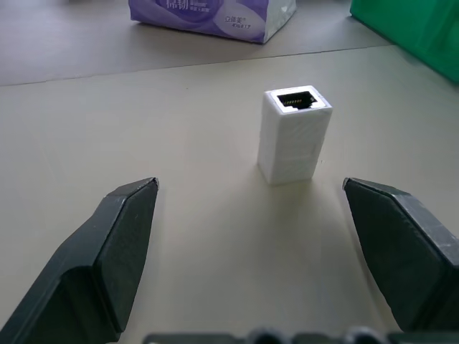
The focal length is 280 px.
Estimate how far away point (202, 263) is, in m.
0.095
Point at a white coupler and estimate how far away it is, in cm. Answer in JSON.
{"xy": [295, 133], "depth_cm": 10.2}
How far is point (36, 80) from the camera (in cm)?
18.3
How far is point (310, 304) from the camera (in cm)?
8.6
